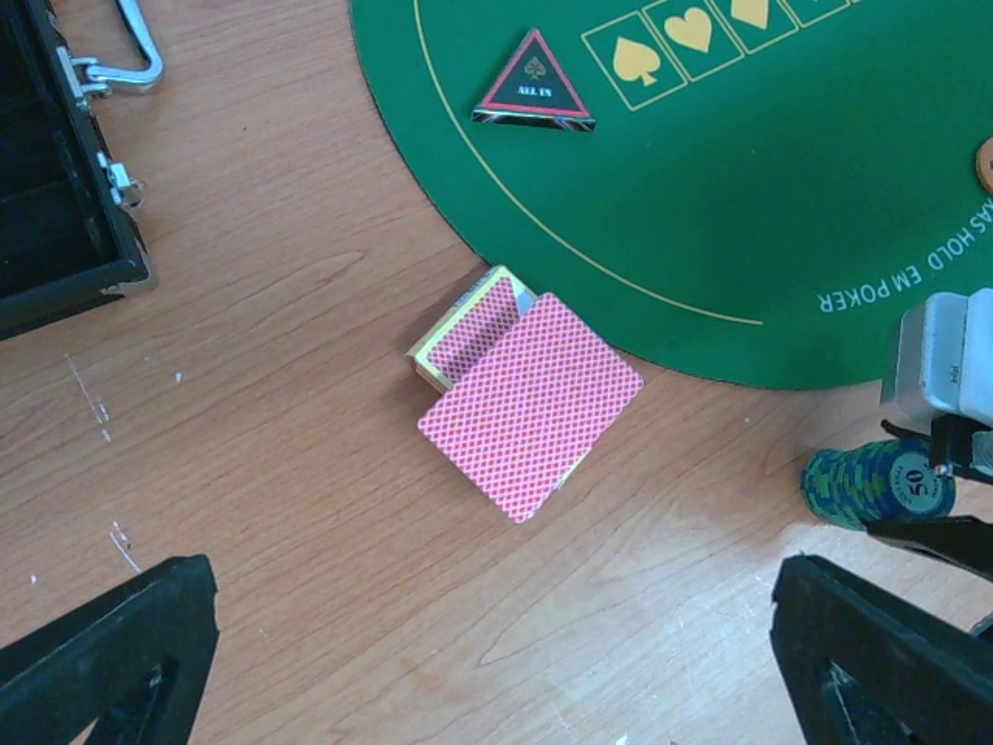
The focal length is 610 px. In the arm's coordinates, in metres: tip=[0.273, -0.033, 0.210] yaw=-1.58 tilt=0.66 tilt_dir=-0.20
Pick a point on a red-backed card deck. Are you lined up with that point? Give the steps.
Red-backed card deck: at (522, 418)
Spot straight below the gripper: (433, 535)
Error right in the image ~ 0.038 m
Error up in the image ~ 0.051 m
Image right, in the arm's axes = (cos(yaw), sin(yaw)) = (cos(-1.58), sin(-1.58)) = (-0.009, -1.000)
Image up, in the arm's axes = (-sin(yaw), cos(yaw)) = (1.000, -0.009)
Move = error right * image right + error up * image up = 0.038 * (-0.009, -1.000) + 0.051 * (1.000, -0.009) = (0.051, -0.038) m
Target = tip + move = (0.273, -0.033) + (0.051, -0.038) = (0.324, -0.071) m
Length of the move = sqrt(0.051**2 + (-0.038)**2) = 0.064 m
Lined up (within 0.02 m)? 0.064 >= 0.02, so no
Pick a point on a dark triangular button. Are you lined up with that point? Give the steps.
Dark triangular button: at (532, 92)
Spot straight below the gripper: (433, 535)
Error right in the image ~ 0.049 m
Error up in the image ~ 0.233 m
Image right, in the arm's axes = (cos(yaw), sin(yaw)) = (cos(-1.58), sin(-1.58)) = (-0.009, -1.000)
Image up, in the arm's axes = (-sin(yaw), cos(yaw)) = (1.000, -0.009)
Move = error right * image right + error up * image up = 0.049 * (-0.009, -1.000) + 0.233 * (1.000, -0.009) = (0.233, -0.051) m
Target = tip + move = (0.273, -0.033) + (0.233, -0.051) = (0.506, -0.084) m
Length of the move = sqrt(0.233**2 + (-0.051)**2) = 0.239 m
Lined up (within 0.02 m)? 0.239 >= 0.02, so no
